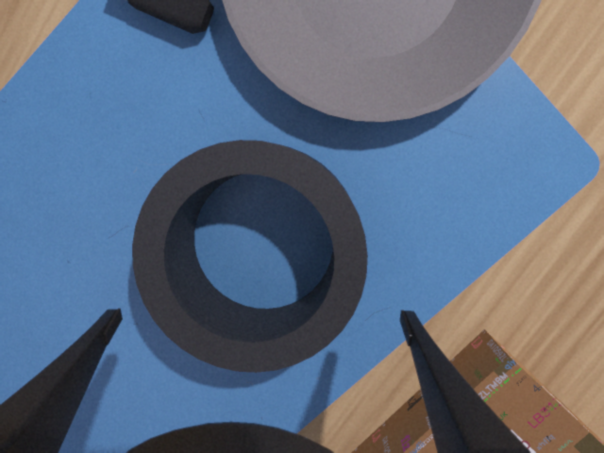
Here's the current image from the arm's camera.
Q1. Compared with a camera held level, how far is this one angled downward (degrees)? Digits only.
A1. 81

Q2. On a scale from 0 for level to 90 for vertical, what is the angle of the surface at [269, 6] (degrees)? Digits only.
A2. 35

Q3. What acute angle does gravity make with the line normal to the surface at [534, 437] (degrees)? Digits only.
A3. 0

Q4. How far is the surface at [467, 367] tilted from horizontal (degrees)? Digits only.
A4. 90

